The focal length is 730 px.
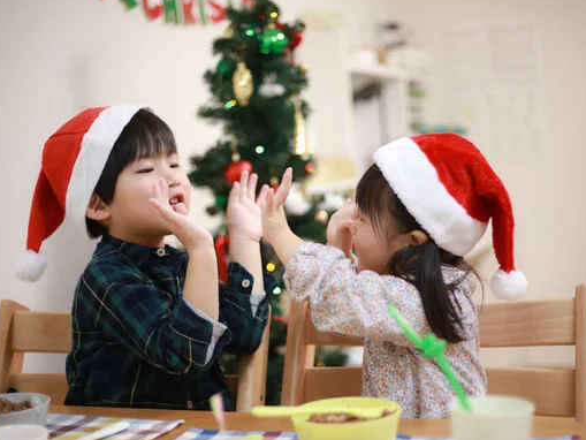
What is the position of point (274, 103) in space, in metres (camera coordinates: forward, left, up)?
(2.02, 0.05, 0.32)

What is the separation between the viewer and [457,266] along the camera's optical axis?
1.16 metres

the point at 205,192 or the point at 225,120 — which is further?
the point at 205,192

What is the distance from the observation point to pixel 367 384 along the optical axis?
115cm

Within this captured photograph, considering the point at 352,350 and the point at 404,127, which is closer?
the point at 352,350

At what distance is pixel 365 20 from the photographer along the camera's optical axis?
4290 mm

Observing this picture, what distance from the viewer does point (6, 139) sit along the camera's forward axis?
5.82ft

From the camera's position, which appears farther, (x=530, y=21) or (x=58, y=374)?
(x=530, y=21)

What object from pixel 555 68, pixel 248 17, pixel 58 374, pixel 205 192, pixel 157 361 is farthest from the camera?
pixel 555 68

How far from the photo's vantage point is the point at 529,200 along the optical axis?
4.27 metres

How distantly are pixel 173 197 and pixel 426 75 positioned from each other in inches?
140

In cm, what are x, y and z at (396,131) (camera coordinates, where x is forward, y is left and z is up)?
(423, -60, 51)

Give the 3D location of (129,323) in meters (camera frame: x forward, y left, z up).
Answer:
(1.08, 0.24, -0.15)

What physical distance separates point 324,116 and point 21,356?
2.42m

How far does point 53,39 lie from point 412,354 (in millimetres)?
1378

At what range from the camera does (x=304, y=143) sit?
2123 millimetres

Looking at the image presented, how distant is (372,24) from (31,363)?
3.19m

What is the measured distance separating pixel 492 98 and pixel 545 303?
3.54 m

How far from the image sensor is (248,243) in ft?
4.13

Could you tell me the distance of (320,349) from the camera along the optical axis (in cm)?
223

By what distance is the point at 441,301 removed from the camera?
1.02m

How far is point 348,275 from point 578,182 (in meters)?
3.50

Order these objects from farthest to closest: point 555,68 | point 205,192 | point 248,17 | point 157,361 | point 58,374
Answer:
point 555,68
point 205,192
point 248,17
point 58,374
point 157,361
